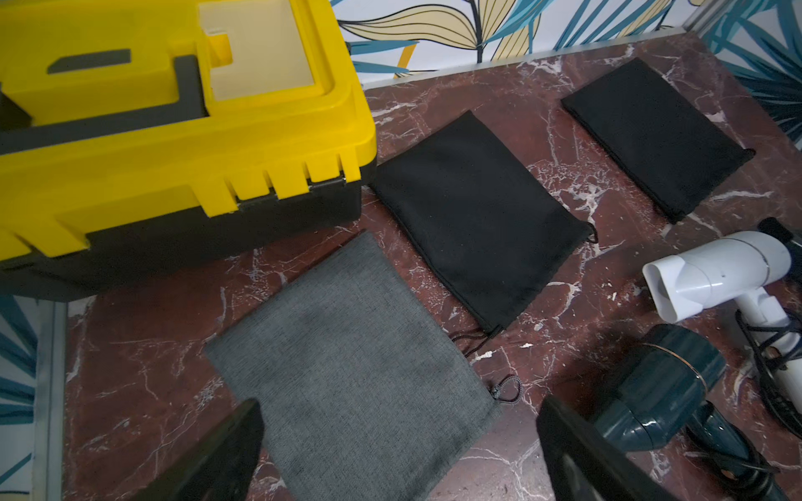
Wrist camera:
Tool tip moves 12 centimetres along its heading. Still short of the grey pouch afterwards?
yep

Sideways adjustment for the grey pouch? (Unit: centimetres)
My estimate is 5.8 centimetres to the left.

